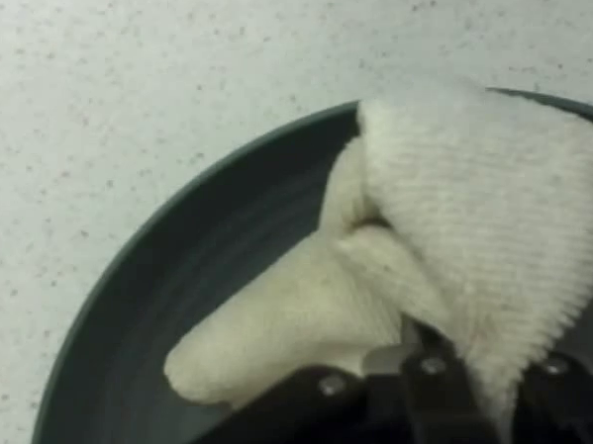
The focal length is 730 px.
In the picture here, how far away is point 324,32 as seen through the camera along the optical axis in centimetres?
24.6

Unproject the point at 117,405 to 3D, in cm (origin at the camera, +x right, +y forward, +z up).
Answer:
(-5.8, 23.4, -6.0)

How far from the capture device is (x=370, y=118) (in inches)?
5.77

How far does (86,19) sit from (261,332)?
0.439 ft

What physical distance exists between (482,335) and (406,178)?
0.03 meters

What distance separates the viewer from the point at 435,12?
0.800 ft

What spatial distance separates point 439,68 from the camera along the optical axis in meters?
0.24

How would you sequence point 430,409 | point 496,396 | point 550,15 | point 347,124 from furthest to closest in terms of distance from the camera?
point 550,15, point 347,124, point 496,396, point 430,409

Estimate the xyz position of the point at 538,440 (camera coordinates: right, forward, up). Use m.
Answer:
(0.039, 0.115, -0.035)

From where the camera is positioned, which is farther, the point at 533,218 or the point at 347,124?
the point at 347,124

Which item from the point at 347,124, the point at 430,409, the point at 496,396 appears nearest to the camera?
the point at 430,409

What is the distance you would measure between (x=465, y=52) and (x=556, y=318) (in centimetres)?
13.4

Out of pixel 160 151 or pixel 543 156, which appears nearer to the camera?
pixel 543 156

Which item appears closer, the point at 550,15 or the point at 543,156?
the point at 543,156

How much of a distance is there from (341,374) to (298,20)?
0.512 feet

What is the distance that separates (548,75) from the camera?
24.2 centimetres

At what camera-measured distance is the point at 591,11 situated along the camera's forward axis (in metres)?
0.24

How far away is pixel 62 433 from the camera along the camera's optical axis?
0.22m

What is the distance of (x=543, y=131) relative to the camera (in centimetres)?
14.2

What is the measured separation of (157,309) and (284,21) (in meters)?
0.10

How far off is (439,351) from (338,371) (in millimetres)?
21

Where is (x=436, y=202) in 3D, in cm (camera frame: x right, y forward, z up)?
(2.6, 13.7, 0.4)

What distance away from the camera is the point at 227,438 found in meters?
0.11
